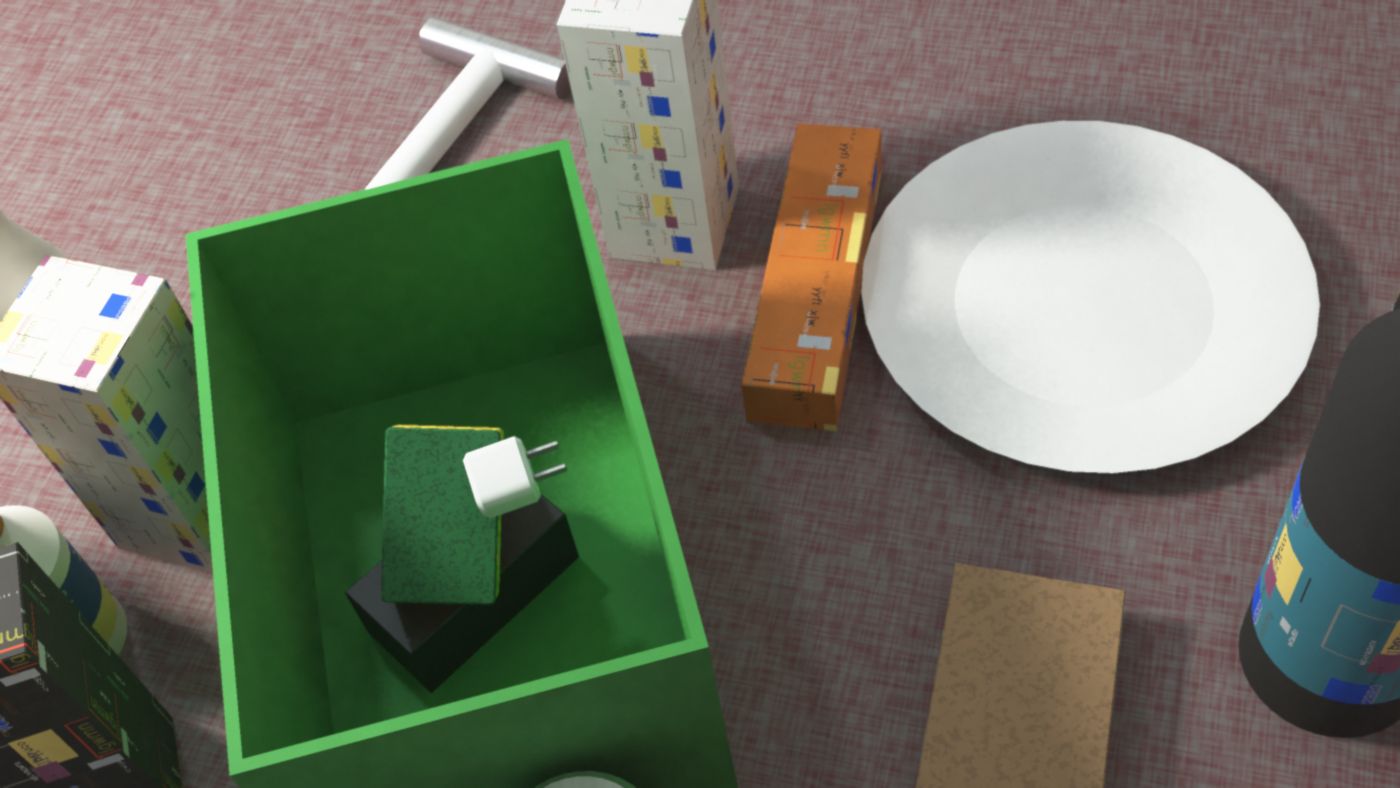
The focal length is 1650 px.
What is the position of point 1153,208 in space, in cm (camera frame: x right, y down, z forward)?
(27.4, -11.2, 99.4)

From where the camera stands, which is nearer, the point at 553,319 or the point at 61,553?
the point at 61,553

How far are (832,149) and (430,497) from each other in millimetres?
351

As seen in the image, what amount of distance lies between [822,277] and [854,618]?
203 millimetres

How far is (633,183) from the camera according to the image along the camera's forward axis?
37.69 inches

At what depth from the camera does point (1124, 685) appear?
2.722 feet

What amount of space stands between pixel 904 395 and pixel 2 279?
1.599 ft

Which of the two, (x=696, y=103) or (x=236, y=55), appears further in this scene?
(x=236, y=55)

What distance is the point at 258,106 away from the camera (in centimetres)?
113.0

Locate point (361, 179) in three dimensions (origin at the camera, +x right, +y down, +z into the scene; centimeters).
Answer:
(-22.2, -14.1, 108.2)

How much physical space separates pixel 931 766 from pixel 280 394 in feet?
1.393

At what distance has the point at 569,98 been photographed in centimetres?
110.5

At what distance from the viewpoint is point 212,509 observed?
73.9 centimetres

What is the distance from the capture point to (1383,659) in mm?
732

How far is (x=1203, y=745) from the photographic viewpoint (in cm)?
80.8

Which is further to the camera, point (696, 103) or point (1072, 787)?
point (696, 103)

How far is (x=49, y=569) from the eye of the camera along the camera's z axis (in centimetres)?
82.3
